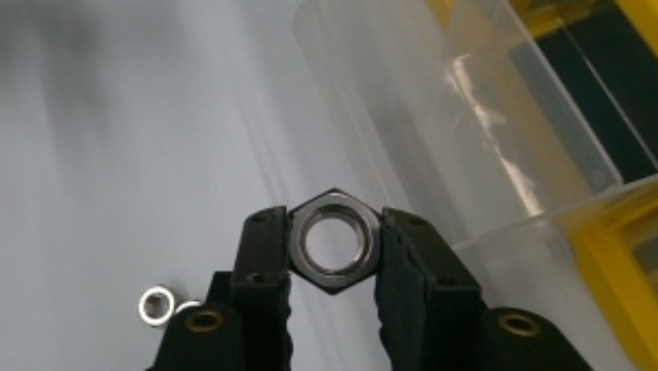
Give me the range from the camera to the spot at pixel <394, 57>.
about 30.8 centimetres
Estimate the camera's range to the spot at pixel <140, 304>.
about 24.6 centimetres
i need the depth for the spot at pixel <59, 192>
about 28.8 centimetres
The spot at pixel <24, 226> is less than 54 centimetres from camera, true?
yes
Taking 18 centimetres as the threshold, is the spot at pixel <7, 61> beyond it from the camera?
yes
